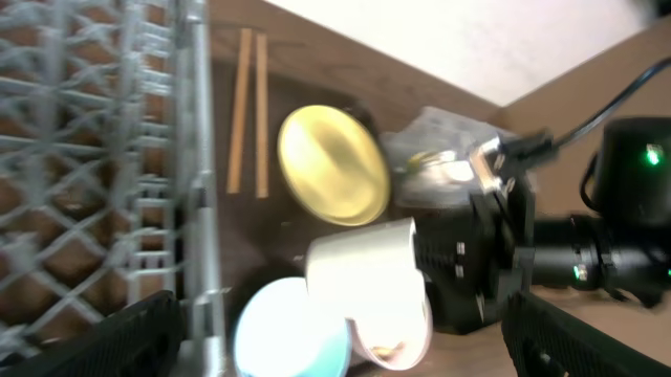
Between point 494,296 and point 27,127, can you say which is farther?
point 27,127

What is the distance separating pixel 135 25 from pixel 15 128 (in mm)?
165

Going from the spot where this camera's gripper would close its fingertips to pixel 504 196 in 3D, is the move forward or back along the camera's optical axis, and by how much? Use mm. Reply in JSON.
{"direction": "forward", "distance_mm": 140}

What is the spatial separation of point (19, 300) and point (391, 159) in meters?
0.484

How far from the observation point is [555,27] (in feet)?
2.429

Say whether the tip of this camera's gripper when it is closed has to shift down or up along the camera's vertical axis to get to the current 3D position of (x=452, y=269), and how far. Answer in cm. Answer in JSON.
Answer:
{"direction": "down", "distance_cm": 2.4}

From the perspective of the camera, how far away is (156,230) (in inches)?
12.36

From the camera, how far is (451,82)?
0.853 m

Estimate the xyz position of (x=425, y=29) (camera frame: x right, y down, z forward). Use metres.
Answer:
(0.173, -0.318, 0.677)

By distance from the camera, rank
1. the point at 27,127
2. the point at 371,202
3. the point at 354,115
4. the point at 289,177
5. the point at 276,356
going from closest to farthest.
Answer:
the point at 27,127 → the point at 276,356 → the point at 289,177 → the point at 371,202 → the point at 354,115

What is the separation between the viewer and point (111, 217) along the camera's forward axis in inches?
11.81

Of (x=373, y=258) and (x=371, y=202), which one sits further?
(x=371, y=202)

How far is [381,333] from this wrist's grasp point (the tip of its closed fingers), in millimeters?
366

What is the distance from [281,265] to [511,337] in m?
0.324

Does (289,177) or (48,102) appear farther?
(289,177)

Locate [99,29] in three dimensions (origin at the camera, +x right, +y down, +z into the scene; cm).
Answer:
(-24.8, -16.5, 34.9)

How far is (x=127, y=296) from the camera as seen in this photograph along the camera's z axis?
28.6 cm

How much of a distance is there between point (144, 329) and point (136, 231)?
264 millimetres

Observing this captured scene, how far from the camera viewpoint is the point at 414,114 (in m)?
0.700

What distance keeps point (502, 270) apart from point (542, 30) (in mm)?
741

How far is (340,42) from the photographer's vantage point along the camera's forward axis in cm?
63.6

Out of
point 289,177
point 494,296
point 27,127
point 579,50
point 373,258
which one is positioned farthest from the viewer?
point 579,50

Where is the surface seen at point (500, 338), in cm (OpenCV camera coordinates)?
(28.5, 26.3, 59.2)

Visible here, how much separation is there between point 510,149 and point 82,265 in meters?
0.344

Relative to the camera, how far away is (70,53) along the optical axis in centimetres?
32.7

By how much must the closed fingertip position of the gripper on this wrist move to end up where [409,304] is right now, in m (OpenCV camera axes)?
(0.055, 0.054, 0.162)

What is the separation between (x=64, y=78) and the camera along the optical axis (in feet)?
1.034
